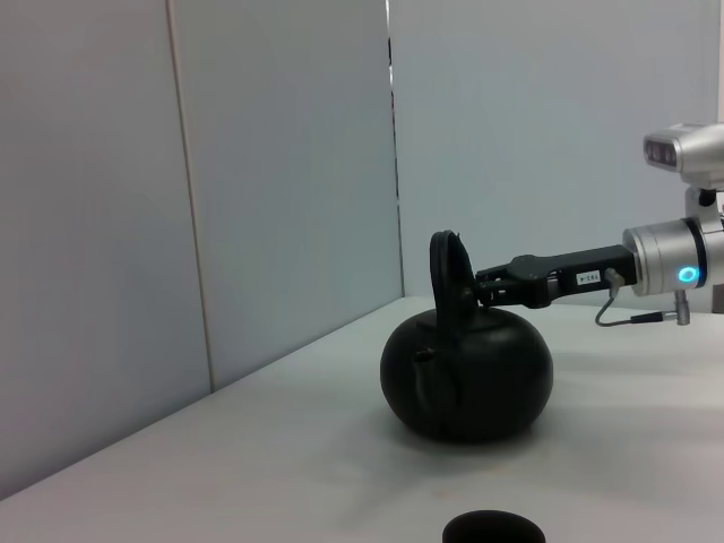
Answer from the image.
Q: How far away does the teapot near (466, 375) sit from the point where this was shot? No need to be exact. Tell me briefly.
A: The teapot near (466, 375) has a depth from the camera of 48 cm.
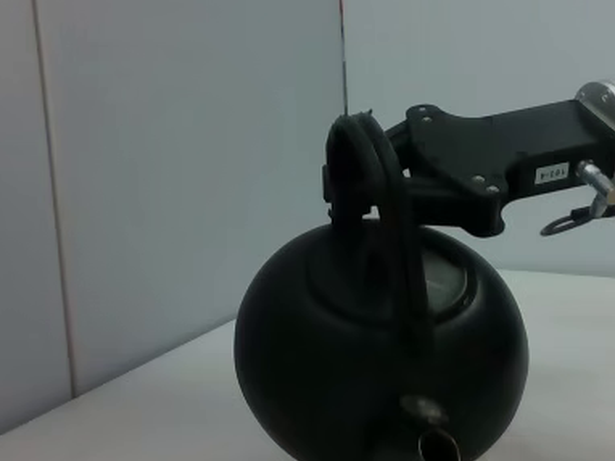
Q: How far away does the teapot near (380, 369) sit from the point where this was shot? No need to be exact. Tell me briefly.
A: The teapot near (380, 369) has a depth from the camera of 37 cm.
